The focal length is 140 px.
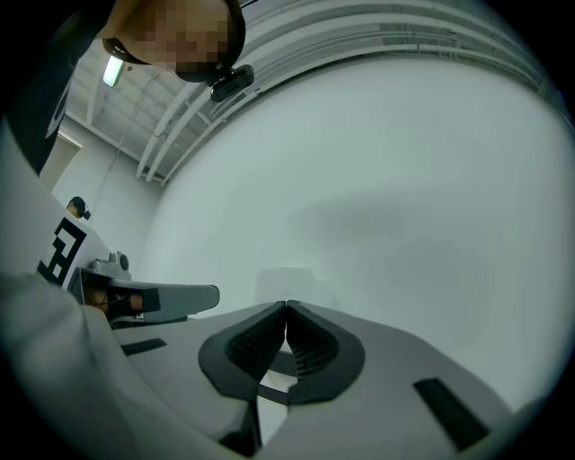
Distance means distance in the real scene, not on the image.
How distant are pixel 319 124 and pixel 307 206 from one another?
30.0cm

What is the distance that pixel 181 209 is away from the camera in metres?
0.70

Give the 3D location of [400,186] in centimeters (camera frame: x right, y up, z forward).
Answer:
(19.7, 7.6, 19.3)

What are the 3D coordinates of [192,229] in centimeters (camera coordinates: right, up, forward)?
(-40.3, 0.1, 50.6)

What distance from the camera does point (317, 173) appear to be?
288 millimetres

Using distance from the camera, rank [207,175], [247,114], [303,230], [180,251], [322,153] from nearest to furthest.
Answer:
1. [303,230]
2. [322,153]
3. [180,251]
4. [207,175]
5. [247,114]

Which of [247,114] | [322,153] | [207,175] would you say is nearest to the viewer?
[322,153]

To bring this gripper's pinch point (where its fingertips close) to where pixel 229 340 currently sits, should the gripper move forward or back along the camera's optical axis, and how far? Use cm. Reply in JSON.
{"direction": "back", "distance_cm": 5.4}

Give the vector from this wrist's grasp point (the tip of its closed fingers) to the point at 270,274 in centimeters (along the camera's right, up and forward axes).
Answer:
(-2.6, -3.3, 14.5)

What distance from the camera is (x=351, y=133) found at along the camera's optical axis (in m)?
0.28

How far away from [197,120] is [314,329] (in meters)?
1.73

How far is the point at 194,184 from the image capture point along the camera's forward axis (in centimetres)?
73.0

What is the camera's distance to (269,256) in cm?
27.1

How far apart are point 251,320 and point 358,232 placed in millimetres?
198

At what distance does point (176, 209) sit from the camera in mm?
764

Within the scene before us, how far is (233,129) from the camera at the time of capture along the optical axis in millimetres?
796

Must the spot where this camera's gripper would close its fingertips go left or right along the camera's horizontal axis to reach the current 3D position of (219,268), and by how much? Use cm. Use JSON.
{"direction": "left", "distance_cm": 17.6}

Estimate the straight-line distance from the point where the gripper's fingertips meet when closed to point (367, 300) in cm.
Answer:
14.2

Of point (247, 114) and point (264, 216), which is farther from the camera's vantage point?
point (247, 114)

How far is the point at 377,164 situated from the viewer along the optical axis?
22.5 centimetres

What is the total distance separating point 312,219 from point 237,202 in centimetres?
25.5

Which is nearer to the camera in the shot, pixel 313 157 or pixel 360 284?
pixel 360 284

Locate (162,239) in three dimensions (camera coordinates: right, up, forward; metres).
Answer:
(-0.885, -0.068, 0.751)

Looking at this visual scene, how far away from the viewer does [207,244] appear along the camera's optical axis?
0.40 meters

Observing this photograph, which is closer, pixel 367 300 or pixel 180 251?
pixel 367 300

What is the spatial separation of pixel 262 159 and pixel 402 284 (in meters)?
0.48

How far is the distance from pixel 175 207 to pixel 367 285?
3.750ft
